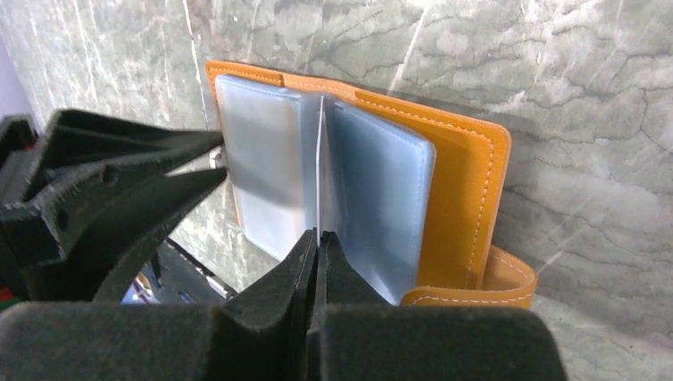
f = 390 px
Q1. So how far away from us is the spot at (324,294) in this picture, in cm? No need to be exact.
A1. 8

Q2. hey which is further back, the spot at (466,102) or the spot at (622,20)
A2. spot at (466,102)

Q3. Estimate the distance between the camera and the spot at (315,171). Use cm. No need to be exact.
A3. 17

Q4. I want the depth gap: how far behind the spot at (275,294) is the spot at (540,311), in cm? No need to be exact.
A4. 5

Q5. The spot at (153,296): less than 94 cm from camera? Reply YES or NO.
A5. YES

